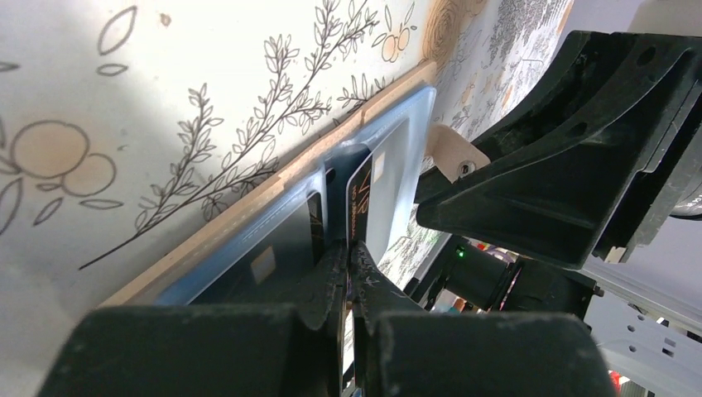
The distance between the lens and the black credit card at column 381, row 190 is six inches.
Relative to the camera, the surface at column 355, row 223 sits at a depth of six inches.
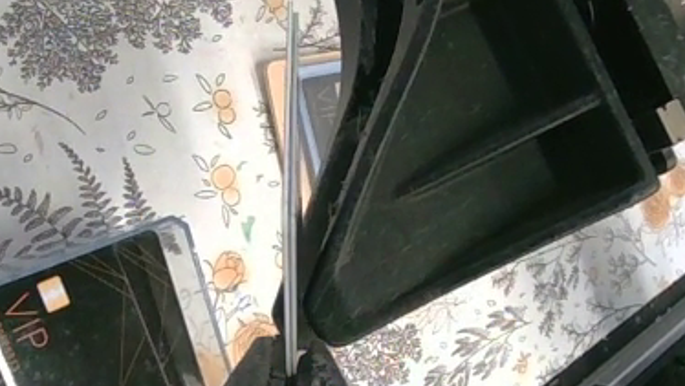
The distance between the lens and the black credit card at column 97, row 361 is eleven inches.
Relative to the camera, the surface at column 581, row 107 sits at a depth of seven inches.
